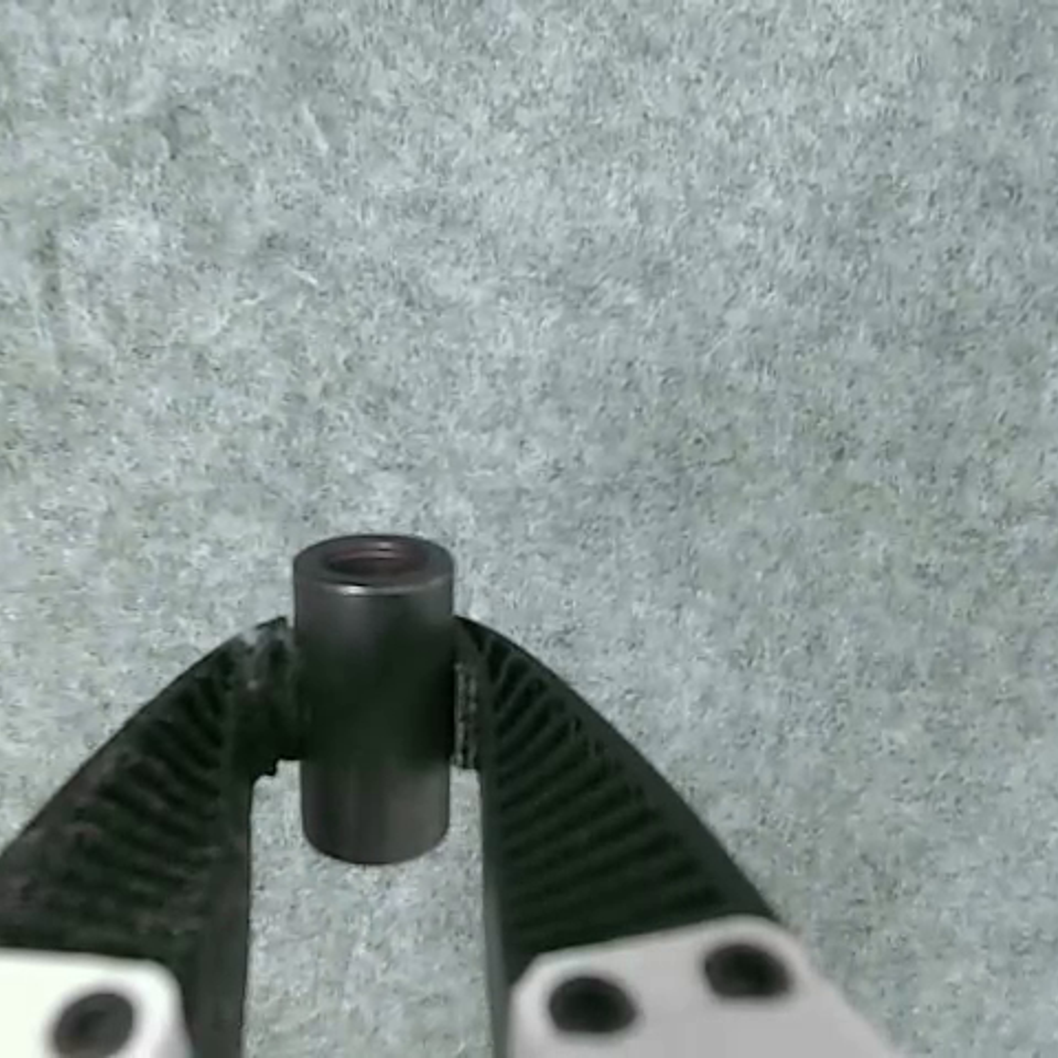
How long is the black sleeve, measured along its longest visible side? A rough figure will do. Approximately 4 centimetres.
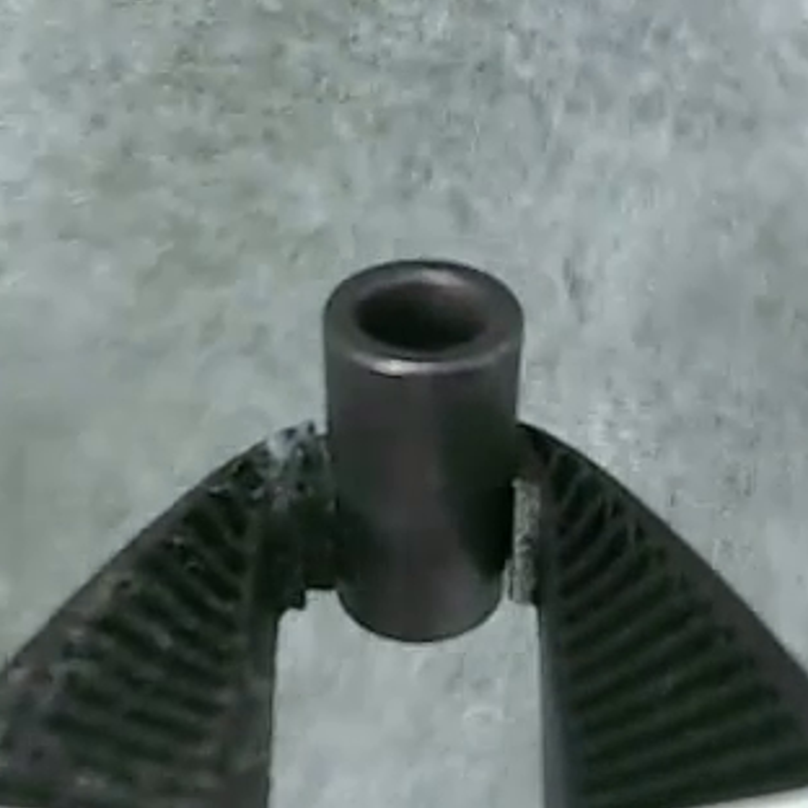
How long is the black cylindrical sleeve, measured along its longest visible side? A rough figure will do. Approximately 4 centimetres.
